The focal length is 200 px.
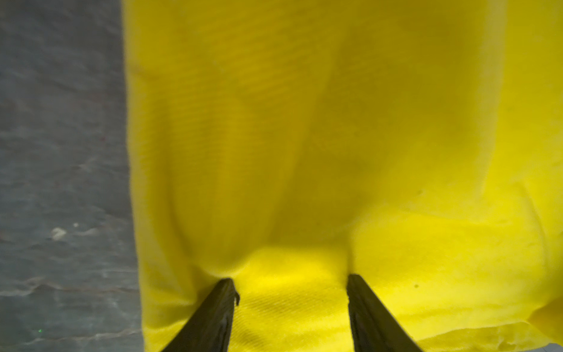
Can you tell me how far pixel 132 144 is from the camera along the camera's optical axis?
0.206 feet

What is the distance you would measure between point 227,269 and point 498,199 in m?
0.123

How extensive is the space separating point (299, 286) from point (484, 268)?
0.348 feet

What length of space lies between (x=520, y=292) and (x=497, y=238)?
0.077m

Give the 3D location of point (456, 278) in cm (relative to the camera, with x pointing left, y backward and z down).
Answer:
(-9.8, -11.0, 5.3)

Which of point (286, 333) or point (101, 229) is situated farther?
point (286, 333)

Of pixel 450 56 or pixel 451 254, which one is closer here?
pixel 450 56

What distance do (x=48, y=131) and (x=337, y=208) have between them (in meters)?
0.094

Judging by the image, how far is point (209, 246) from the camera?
8.1cm

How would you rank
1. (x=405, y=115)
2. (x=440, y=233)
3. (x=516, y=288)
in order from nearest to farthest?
(x=405, y=115) → (x=440, y=233) → (x=516, y=288)

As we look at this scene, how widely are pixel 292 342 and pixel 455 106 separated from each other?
0.448 ft

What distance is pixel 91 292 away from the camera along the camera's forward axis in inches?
3.56

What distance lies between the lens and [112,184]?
2.70 inches

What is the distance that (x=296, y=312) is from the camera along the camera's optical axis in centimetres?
10.4

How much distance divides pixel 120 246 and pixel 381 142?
10.7 cm

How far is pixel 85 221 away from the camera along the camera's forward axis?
0.240 feet

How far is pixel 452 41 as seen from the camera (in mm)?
60

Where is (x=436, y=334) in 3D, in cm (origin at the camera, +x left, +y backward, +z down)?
(-11.3, -14.4, 10.8)

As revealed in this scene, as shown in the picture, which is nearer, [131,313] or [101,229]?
[101,229]

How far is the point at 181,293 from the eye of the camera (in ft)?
0.283

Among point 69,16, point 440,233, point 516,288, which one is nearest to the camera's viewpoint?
point 69,16

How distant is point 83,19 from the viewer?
48 millimetres

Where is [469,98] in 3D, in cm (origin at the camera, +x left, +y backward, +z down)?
(-6.5, -6.8, -2.5)
